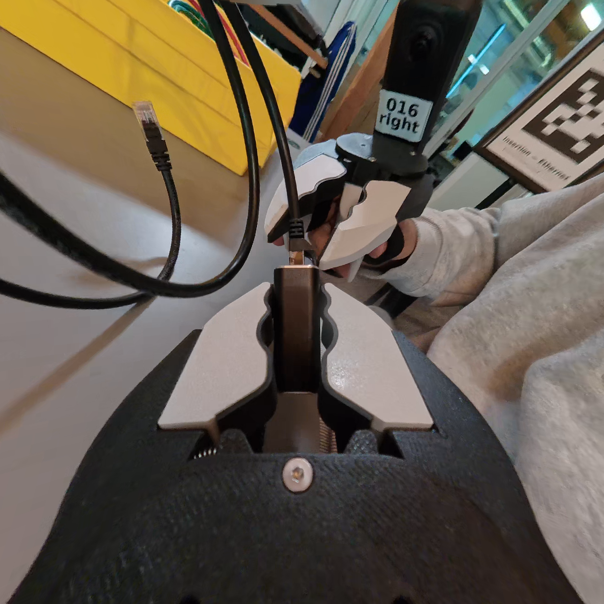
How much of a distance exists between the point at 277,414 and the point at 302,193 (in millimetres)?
140

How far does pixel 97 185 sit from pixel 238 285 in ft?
0.429

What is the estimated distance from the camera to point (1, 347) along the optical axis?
0.379 feet

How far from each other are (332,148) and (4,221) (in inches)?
8.42

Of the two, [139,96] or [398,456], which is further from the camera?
[139,96]

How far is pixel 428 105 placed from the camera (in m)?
0.176

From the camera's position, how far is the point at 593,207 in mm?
228

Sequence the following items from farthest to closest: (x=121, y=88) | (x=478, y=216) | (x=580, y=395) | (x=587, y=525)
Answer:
(x=478, y=216), (x=121, y=88), (x=580, y=395), (x=587, y=525)

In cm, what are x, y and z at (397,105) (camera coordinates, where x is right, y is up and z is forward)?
(7.0, 14.5, 18.7)

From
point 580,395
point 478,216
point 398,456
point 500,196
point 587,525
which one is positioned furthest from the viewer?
point 500,196

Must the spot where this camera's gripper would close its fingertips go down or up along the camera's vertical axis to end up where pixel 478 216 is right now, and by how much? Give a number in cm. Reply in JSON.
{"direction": "up", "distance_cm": 9.7}

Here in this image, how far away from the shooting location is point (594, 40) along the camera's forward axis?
1.801ft

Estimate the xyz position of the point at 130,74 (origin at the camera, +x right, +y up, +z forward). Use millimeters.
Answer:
(-172, 228, 254)

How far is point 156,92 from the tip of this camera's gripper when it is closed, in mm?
282

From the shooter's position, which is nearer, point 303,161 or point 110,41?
point 303,161

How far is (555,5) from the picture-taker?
2.385m

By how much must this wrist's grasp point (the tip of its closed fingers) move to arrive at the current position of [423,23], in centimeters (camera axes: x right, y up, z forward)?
(7.1, 15.0, 0.1)

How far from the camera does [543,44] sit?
9.776ft

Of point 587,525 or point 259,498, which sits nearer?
point 259,498

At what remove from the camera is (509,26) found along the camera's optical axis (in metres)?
3.651

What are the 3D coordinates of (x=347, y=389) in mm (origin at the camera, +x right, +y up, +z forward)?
(13, -25, 71)

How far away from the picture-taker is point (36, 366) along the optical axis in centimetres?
11.8

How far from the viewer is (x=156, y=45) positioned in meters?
0.234

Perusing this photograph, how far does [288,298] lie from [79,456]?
0.112m

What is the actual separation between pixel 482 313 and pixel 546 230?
12.2 cm

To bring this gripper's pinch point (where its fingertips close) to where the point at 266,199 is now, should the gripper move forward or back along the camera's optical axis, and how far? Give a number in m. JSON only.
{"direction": "forward", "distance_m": 0.175}

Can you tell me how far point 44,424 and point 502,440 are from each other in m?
0.296
